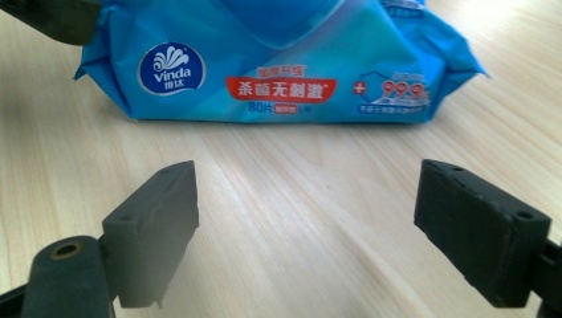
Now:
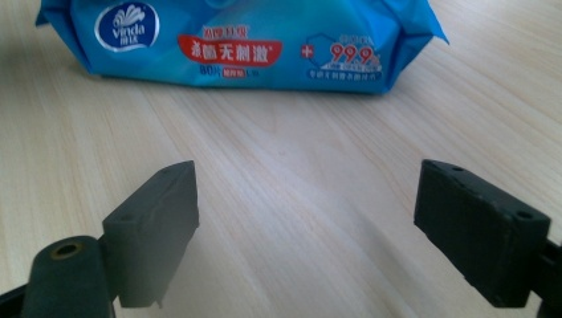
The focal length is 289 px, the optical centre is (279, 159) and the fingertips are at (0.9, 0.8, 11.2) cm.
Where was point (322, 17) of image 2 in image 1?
[378, 57]
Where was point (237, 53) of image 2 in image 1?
[292, 90]
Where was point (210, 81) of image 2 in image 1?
[259, 117]
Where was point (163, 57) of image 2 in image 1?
[211, 98]
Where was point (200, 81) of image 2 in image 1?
[249, 118]
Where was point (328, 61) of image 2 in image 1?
[378, 97]
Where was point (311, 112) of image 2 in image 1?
[353, 145]
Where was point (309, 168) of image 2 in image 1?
[356, 202]
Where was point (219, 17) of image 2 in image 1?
[276, 58]
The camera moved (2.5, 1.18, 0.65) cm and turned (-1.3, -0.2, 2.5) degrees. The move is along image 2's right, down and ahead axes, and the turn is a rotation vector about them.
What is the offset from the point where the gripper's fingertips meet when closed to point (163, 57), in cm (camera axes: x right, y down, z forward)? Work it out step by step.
Same point in image 1: (211, 98)
Lens distortion: small
Without the rotation = (211, 98) rotated by (1.3, 0.2, -2.5) degrees = (209, 94)
Parallax in x = 209 - 163 = 46 px
Pixels from centre = 209 - 279 = -70 px
Depth = (focal length * move right - pixels from centre * move ahead) / parallax = (289 * 2.5 - (-70) * 0.65) / 46 = (722.5 - (-45.5)) / 46 = 768 / 46 = 16.7 cm
Right of the camera = (x - centre x) * depth / focal length = (163 - 279) * 16.7 / 289 = -6.7 cm
Down from the camera = (y - centre y) * depth / focal length = (57 - 159) * 16.7 / 289 = -5.9 cm
Offset = (right, down, depth) - fingertips = (-6.7, -5.9, 16.7) - (0.9, 0.8, 11.2) = (-7.6, -6.7, 5.5) cm
Between the fingers? no
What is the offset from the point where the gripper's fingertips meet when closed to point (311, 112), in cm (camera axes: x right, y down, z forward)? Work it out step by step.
Same point in image 1: (353, 145)
Lens distortion: small
Without the rotation = (353, 145) rotated by (1.3, 0.2, -2.5) degrees = (353, 135)
Parallax in x = 353 - 311 = 42 px
Pixels from centre = 353 - 279 = 74 px
Depth = (focal length * move right - pixels from centre * move ahead) / parallax = (289 * 2.5 - 74 * 0.65) / 42 = (722.5 - 48.1) / 42 = 674.4 / 42 = 16.1 cm
Right of the camera = (x - centre x) * depth / focal length = (311 - 279) * 16.1 / 289 = 1.8 cm
Down from the camera = (y - centre y) * depth / focal length = (112 - 159) * 16.1 / 289 = -2.6 cm
Offset = (right, down, depth) - fingertips = (1.8, -2.6, 16.1) - (0.9, 0.8, 11.2) = (0.9, -3.4, 4.9) cm
Between the fingers? no
